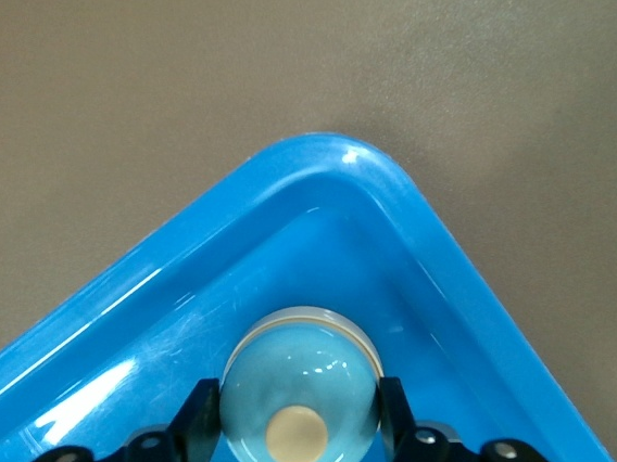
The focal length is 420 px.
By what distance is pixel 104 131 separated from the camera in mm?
175

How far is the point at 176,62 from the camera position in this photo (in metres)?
0.172

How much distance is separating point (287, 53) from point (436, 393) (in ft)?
0.492

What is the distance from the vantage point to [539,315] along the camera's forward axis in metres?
0.168

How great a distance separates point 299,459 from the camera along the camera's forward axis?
0.130m

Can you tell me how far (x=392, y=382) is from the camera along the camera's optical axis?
0.146 meters

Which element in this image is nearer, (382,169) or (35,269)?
(382,169)

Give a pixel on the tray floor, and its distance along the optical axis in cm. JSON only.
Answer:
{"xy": [335, 253], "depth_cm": 16.7}

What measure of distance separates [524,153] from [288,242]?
101 mm

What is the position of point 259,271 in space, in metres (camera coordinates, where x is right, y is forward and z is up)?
(-0.020, 0.169, -0.016)

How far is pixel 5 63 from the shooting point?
176 millimetres

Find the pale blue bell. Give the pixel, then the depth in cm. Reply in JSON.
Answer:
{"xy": [300, 399], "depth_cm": 13.4}

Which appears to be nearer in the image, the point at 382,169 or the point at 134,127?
the point at 382,169

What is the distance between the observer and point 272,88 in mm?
170

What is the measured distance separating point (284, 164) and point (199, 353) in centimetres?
8.8

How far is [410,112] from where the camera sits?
16.7cm

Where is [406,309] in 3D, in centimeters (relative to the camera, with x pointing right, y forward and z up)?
(3.9, 16.6, -3.2)

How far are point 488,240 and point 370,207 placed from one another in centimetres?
5.8
